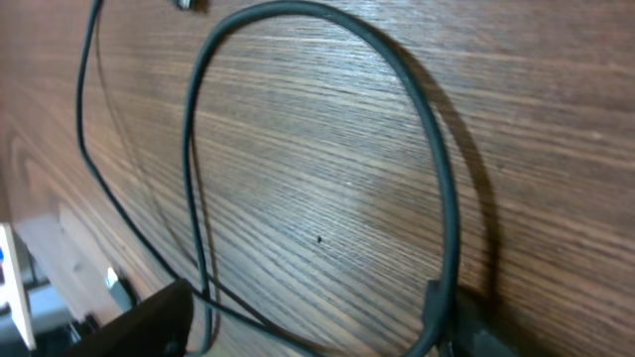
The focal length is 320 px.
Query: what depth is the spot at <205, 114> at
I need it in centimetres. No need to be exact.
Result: 15 cm
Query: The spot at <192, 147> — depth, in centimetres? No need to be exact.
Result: 16 cm
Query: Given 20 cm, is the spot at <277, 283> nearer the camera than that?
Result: yes
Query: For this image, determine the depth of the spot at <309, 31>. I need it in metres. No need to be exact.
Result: 0.11 m
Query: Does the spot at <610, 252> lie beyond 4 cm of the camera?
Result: yes
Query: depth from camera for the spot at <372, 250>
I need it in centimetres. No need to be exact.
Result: 11 cm
